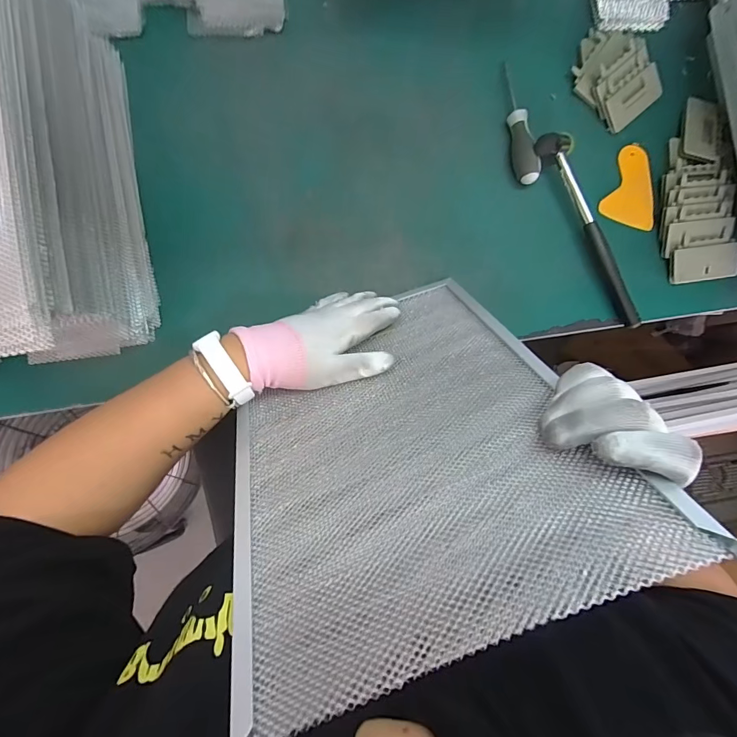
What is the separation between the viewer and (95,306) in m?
0.34

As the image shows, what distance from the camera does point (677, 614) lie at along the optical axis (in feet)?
0.82

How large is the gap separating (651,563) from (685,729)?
70 mm

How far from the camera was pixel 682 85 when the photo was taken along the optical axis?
493 millimetres

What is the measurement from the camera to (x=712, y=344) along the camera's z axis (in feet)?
3.38

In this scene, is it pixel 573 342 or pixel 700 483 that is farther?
pixel 573 342

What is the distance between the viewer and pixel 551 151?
43.6 centimetres

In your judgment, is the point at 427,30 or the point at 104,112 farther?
the point at 427,30

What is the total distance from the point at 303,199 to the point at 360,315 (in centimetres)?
17.4

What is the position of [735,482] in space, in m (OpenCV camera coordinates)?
(0.861, 0.268, 0.909)

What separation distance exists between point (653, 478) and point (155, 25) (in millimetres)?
650

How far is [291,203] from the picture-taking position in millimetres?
455

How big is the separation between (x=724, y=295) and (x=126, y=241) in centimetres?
70.2

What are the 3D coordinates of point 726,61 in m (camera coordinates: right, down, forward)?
(0.414, -0.355, 0.448)

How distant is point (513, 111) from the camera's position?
1.512 feet

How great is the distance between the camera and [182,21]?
0.45 metres

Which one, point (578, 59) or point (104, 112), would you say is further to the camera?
point (578, 59)

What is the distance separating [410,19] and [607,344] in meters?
0.93

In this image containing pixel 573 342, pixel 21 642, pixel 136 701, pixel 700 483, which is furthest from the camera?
pixel 573 342

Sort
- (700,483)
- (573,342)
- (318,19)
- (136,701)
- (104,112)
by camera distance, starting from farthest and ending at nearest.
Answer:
(573,342) → (700,483) → (318,19) → (104,112) → (136,701)

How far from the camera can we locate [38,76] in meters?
0.31

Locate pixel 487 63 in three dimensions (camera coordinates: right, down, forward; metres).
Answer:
(0.145, -0.372, 0.472)

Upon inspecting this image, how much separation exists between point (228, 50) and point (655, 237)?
559mm
